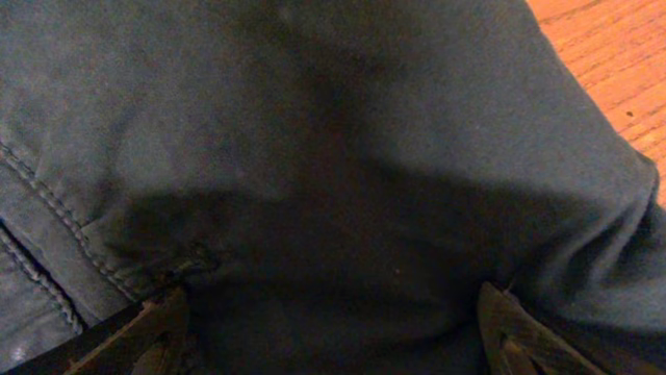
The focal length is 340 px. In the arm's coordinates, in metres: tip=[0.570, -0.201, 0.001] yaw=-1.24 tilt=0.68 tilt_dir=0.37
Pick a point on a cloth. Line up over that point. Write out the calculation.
Cloth: at (340, 157)
Where the gripper would land: (330, 308)
Offset right in the picture ≈ 0.003 m
Offset up in the picture ≈ 0.046 m
Picture right, in the arm's axes = (cos(yaw), sin(yaw)) = (cos(-1.24), sin(-1.24)) = (0.325, -0.946)
Picture up, in the arm's axes = (-sin(yaw), cos(yaw)) = (0.946, 0.325)
Move = offset right × picture right + offset up × picture up = 0.003 × (0.325, -0.946) + 0.046 × (0.946, 0.325) = (0.044, 0.012) m
Target = tip + move = (0.570, -0.201) + (0.044, 0.012) = (0.614, -0.189) m
Length of the move = √(0.044² + 0.012²) = 0.046 m
Lined up already (within 0.02 m)? 0.046 ≥ 0.02, so no
